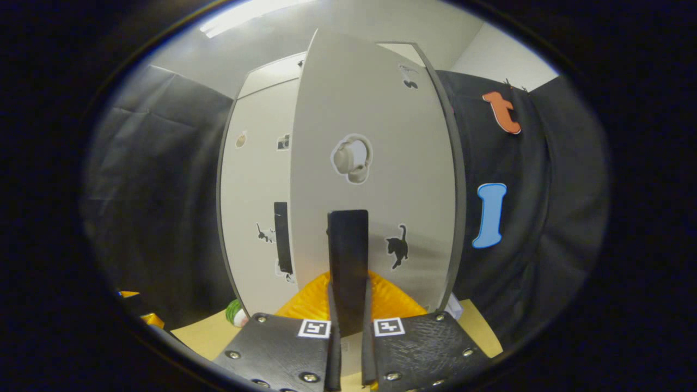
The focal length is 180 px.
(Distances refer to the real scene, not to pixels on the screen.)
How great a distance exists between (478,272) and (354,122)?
820 mm

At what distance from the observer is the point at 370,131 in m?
0.157

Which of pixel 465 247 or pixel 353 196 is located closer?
pixel 353 196

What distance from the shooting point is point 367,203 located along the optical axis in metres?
0.157

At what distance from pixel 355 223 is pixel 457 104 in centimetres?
76.2

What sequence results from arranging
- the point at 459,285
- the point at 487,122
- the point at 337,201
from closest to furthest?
the point at 337,201, the point at 487,122, the point at 459,285

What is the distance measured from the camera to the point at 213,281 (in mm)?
558

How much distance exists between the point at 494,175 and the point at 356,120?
654 millimetres

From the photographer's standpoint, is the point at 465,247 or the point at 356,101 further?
the point at 465,247

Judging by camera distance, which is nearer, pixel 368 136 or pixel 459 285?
pixel 368 136

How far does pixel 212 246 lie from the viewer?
556 mm

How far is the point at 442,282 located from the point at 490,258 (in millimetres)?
616

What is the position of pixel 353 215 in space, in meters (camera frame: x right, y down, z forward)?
(0.002, 0.012, 0.120)

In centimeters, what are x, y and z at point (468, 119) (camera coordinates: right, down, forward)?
(47.9, -36.9, 51.1)

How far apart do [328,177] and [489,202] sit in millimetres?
670

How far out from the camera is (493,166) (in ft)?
1.631

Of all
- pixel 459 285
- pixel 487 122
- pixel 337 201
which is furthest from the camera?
pixel 459 285

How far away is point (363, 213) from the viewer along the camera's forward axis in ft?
0.400

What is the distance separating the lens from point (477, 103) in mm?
486

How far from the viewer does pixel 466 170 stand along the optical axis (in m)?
0.538

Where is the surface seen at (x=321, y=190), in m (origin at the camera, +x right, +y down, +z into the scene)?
(-0.024, -0.009, 0.142)

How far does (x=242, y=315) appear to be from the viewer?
29.1 cm

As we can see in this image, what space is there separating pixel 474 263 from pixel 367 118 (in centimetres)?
76.3
